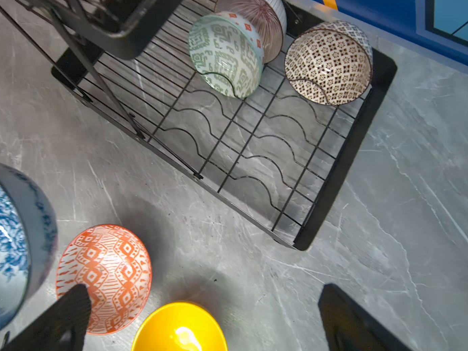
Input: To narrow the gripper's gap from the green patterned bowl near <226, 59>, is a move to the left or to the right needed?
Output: right
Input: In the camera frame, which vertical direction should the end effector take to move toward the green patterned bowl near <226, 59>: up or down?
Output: up
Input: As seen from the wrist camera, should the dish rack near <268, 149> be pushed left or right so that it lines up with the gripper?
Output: left
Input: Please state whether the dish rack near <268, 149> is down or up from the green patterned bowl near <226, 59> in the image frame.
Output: down
